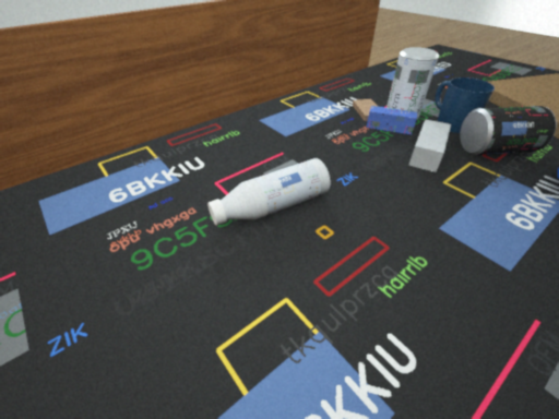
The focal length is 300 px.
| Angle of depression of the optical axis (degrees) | 43 |
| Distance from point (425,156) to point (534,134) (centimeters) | 17.1 |
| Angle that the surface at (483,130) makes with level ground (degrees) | 89 |
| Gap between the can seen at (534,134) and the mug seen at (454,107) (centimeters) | 2.3 |
